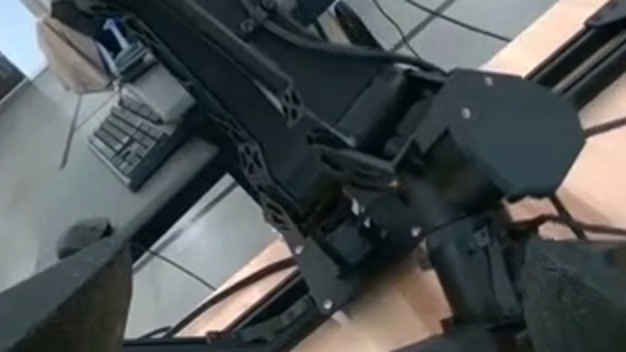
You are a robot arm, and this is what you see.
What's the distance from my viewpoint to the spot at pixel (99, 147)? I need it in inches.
Approximately 49.6 in.
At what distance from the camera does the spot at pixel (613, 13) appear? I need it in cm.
Estimated at 65.5 cm.
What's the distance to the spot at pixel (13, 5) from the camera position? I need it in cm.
It's 463.7 cm away.
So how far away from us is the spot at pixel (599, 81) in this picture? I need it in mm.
It's about 621 mm away.
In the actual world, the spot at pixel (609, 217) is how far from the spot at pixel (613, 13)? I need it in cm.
It's about 24.4 cm.
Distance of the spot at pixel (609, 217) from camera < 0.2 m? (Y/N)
N.
